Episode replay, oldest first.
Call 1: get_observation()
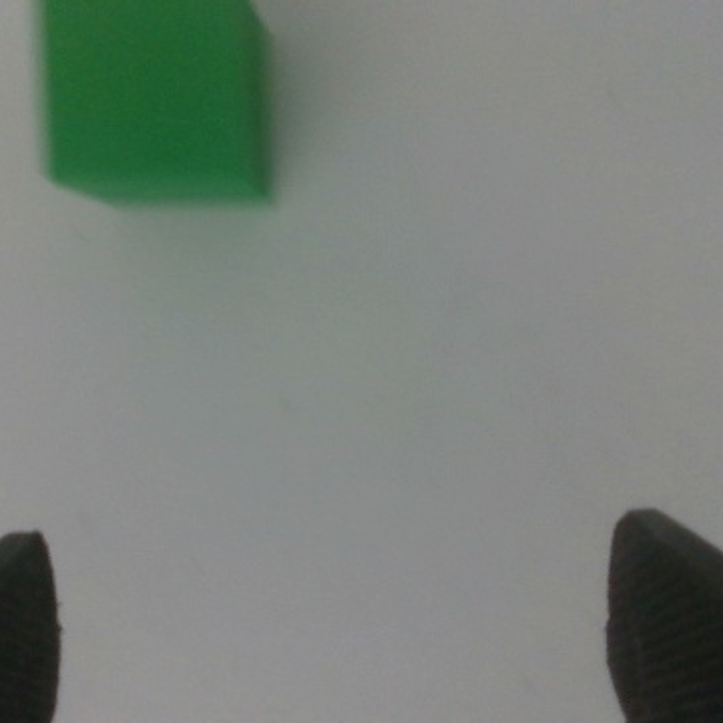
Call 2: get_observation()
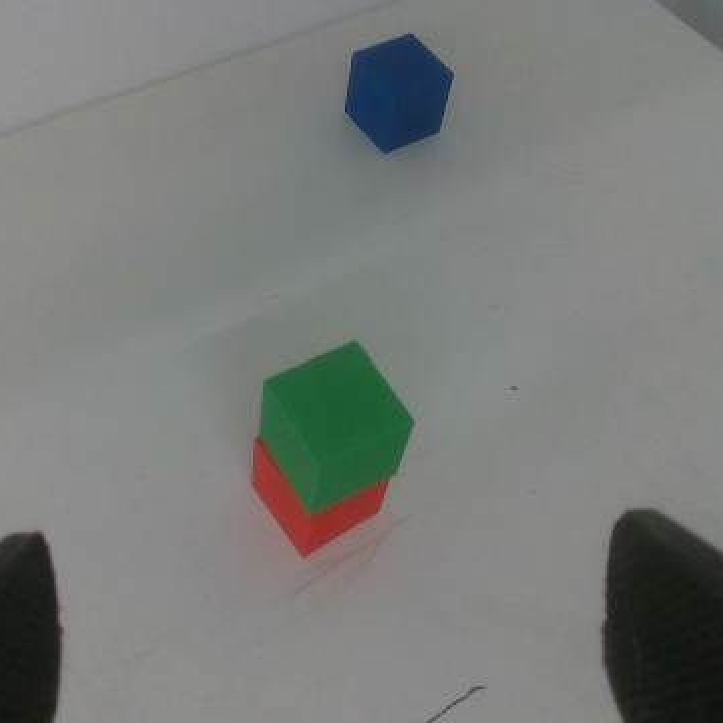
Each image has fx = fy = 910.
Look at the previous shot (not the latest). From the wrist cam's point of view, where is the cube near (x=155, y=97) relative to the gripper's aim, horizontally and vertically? left: 39 mm; up: 54 mm
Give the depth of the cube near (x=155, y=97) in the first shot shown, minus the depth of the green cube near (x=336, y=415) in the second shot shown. -184 mm
